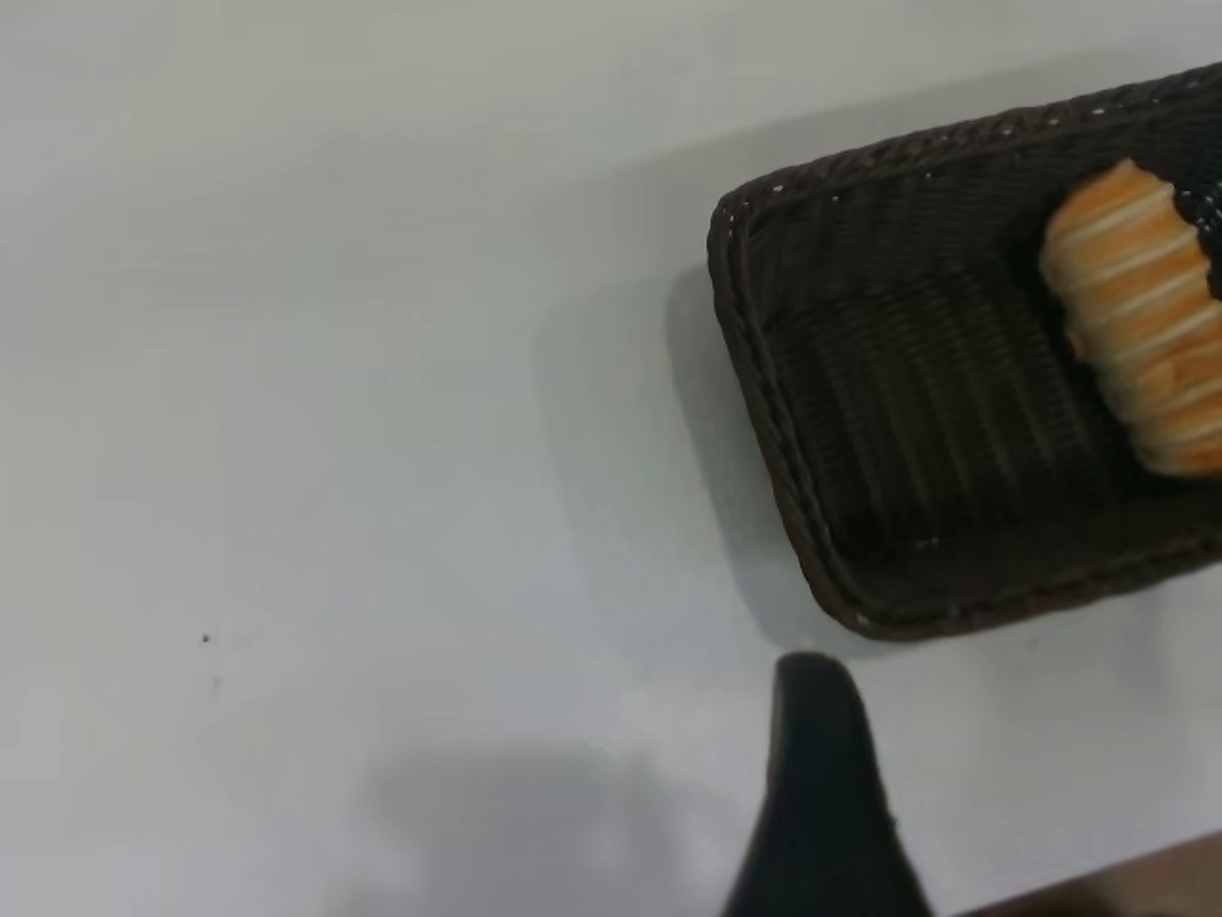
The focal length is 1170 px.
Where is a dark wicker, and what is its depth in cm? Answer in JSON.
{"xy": [961, 488], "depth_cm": 54.0}
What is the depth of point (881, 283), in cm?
56.0
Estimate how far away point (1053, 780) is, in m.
0.528
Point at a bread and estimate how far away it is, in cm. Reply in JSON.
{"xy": [1127, 266], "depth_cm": 51.8}
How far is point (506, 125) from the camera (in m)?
0.598
